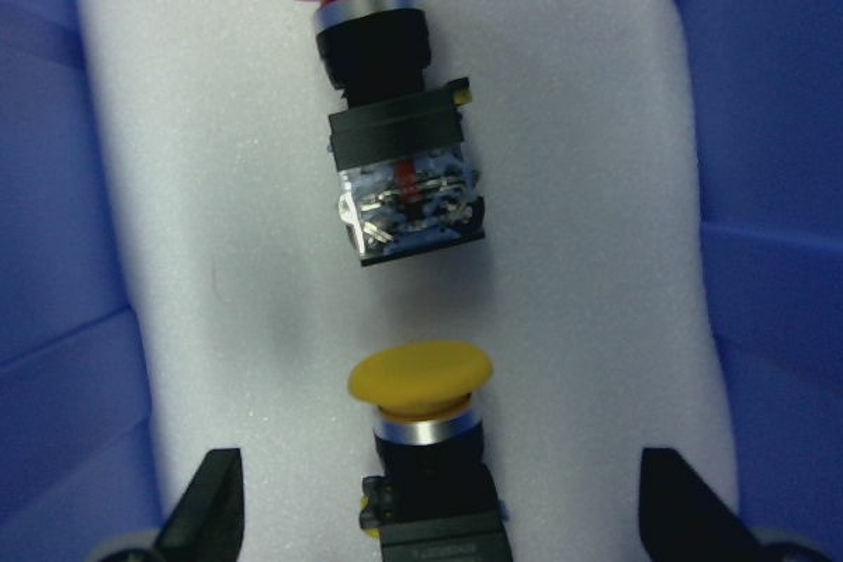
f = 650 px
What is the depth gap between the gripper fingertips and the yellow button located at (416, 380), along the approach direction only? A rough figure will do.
About 1 centimetre
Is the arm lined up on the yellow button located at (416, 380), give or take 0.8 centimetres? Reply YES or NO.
NO
